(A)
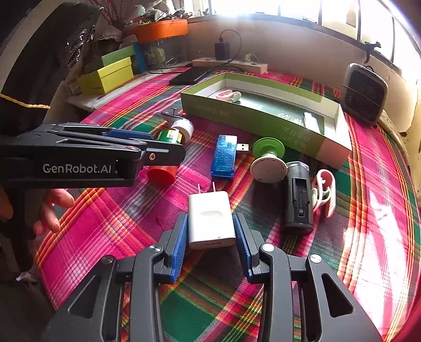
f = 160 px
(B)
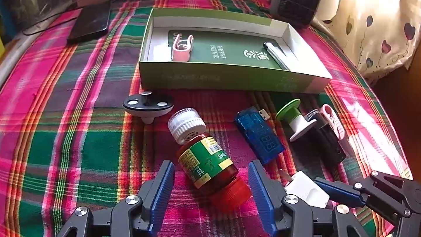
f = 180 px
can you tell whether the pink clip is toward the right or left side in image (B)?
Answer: Right.
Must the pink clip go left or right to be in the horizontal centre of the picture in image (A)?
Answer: Left.
